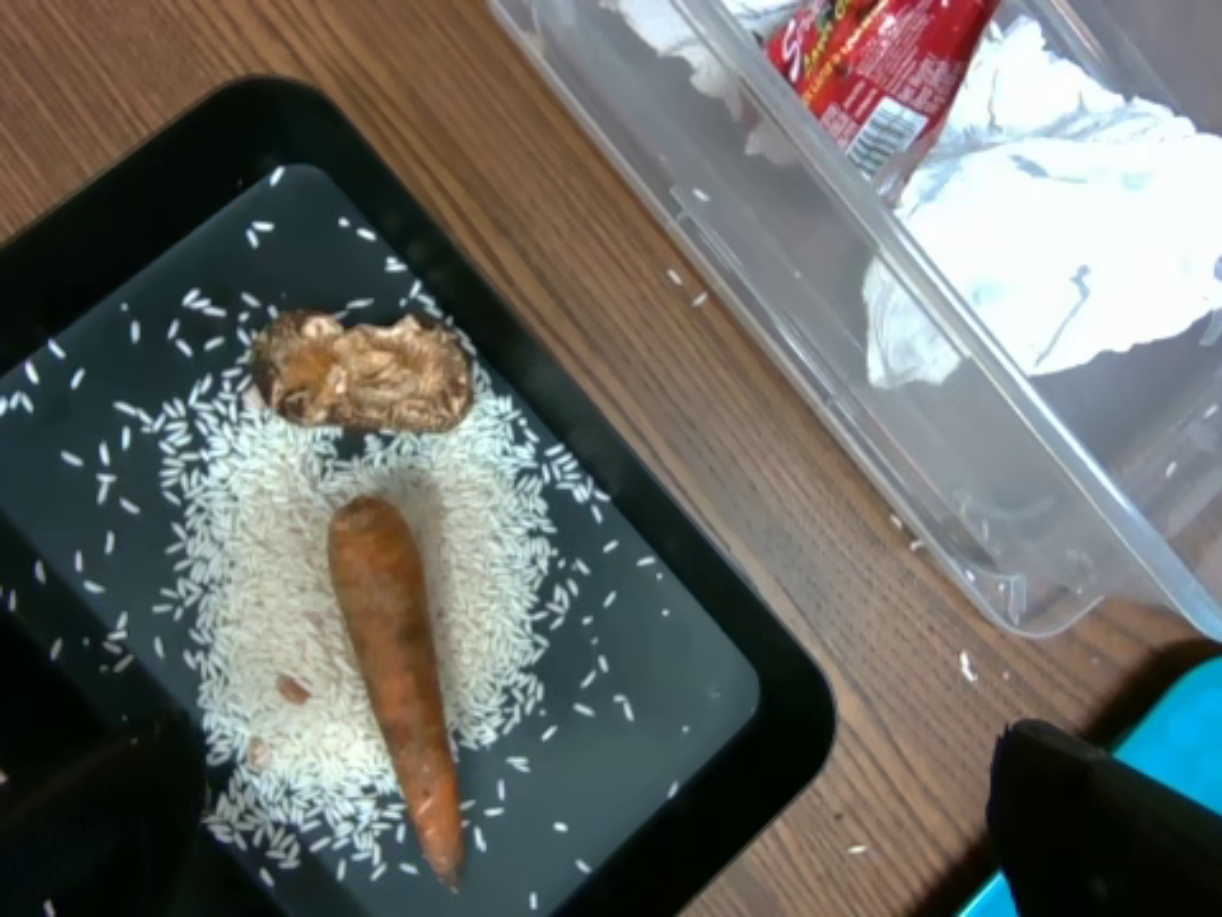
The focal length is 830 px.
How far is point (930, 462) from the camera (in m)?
0.303
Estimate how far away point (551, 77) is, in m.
0.291
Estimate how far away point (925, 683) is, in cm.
30.0
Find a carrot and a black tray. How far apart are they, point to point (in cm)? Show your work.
Carrot: at (375, 556), depth ≈ 24.1 cm
Black tray: at (42, 294), depth ≈ 24.6 cm
Offset in the image plane ≈ 12.8 cm
Depth offset = 24.6 - 24.1 = 0.5 cm
Total distance = sqrt(offset in the image plane^2 + depth offset^2) = sqrt(12.8^2 + 0.5^2) = 12.8 cm
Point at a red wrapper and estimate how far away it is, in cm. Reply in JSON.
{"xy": [871, 54], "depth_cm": 28.1}
